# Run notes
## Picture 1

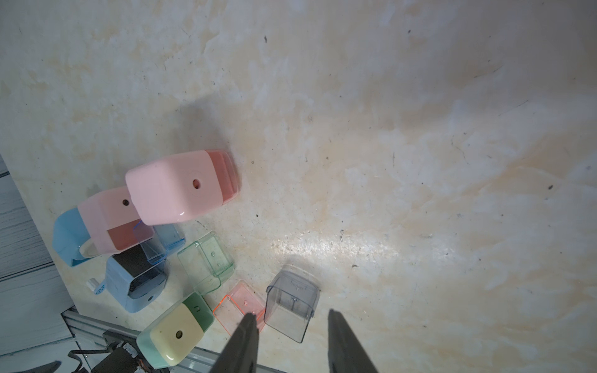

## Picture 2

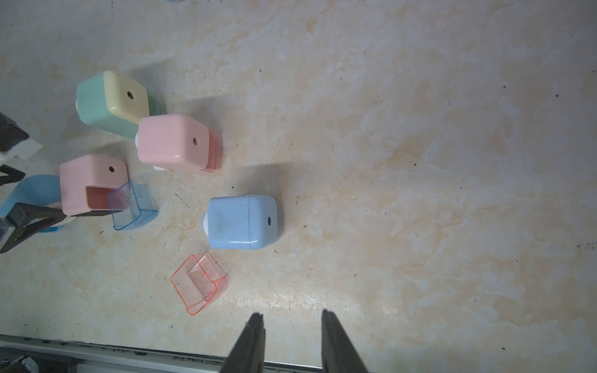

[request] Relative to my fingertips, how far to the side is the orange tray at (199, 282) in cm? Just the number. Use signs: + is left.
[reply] 14.2
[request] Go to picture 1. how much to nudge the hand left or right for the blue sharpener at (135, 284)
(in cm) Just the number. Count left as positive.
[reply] 23.6
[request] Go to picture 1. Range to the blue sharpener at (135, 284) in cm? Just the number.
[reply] 30.8
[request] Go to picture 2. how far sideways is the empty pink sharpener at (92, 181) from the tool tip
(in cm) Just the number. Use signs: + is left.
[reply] 28.2
